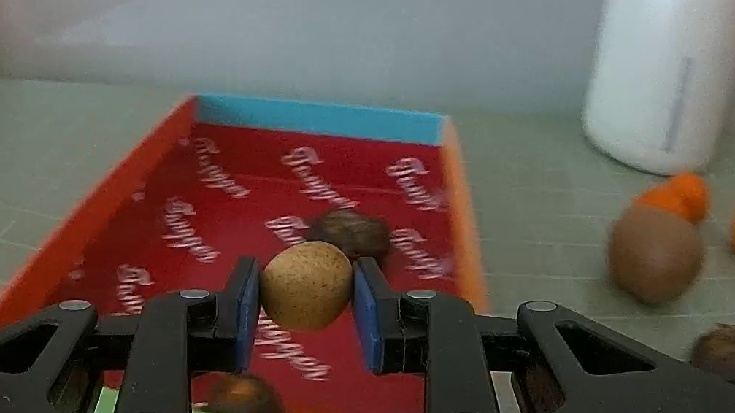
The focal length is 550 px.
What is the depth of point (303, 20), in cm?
52.7
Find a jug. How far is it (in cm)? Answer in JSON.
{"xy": [674, 5], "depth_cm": 33.9}
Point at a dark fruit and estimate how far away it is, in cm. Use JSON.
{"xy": [362, 236], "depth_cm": 27.1}
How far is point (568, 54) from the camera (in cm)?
48.9
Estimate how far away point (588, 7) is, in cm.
46.7
